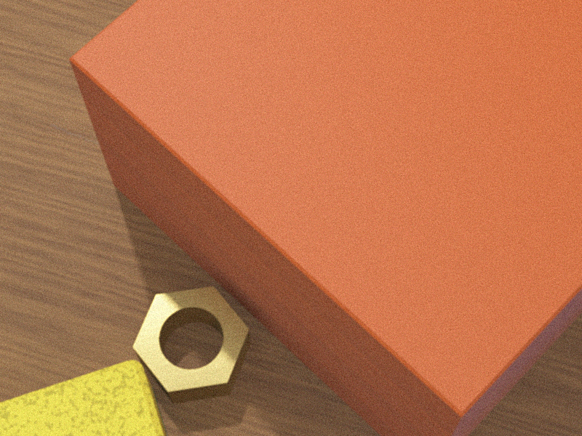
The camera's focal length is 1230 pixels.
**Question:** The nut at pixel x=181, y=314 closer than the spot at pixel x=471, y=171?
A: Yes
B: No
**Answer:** B

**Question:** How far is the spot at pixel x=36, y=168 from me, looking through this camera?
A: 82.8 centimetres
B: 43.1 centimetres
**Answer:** B

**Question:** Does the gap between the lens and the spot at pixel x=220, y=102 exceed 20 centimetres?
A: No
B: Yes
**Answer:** B

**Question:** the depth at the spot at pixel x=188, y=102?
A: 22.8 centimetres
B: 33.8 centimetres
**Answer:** B

